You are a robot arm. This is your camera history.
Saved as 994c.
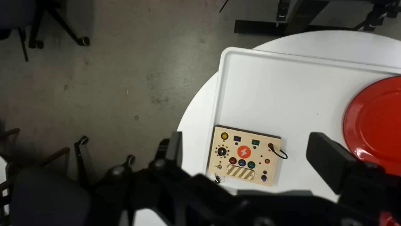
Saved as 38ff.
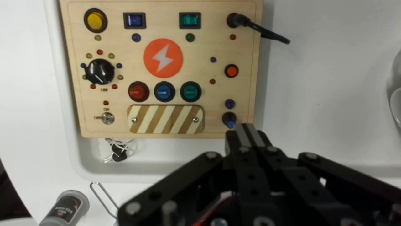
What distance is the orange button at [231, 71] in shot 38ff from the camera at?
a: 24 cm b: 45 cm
a
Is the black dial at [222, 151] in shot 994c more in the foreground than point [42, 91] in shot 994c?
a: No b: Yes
b
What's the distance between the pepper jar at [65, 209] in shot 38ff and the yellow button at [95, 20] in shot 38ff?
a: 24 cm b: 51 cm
a
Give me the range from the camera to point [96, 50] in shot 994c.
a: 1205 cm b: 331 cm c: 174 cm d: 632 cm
c
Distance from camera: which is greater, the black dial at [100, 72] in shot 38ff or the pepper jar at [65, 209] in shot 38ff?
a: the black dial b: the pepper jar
b
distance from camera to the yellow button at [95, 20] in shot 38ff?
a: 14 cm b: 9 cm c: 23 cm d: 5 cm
c
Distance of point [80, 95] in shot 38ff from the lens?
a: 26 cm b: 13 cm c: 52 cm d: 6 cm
a
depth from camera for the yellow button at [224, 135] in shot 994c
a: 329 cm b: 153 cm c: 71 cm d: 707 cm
c
